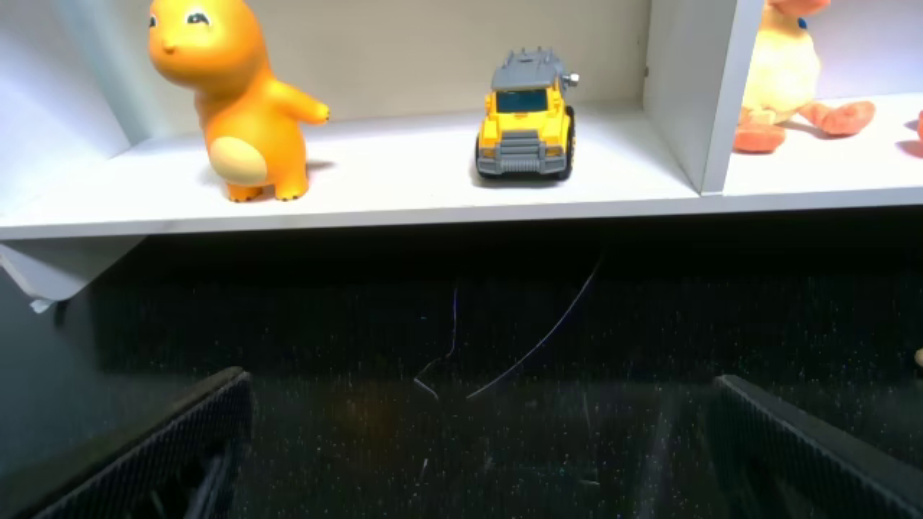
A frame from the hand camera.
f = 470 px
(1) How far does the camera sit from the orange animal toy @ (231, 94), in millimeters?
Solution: 298 millimeters
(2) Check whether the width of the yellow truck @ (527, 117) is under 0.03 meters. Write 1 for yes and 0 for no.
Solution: 0
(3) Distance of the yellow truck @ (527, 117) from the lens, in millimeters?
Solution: 288 millimeters
